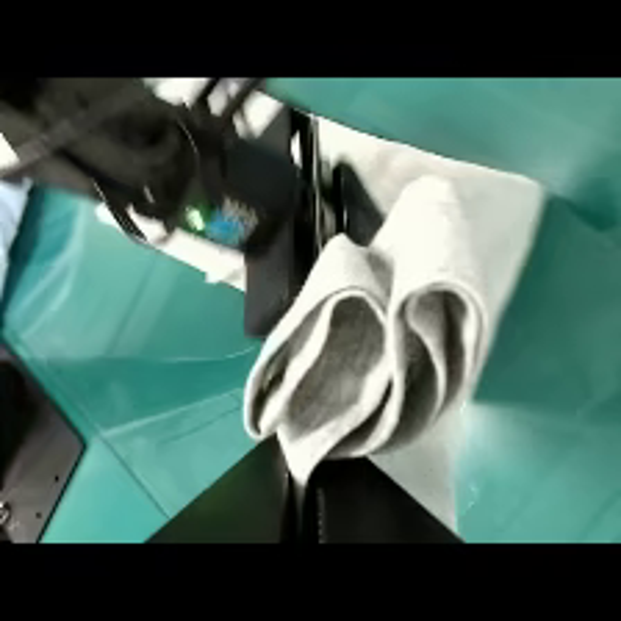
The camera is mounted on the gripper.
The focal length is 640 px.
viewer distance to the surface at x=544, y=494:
14.8 in
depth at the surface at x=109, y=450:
24.9 in
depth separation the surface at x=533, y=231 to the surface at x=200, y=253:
7.0 in
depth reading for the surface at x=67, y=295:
26.4 in
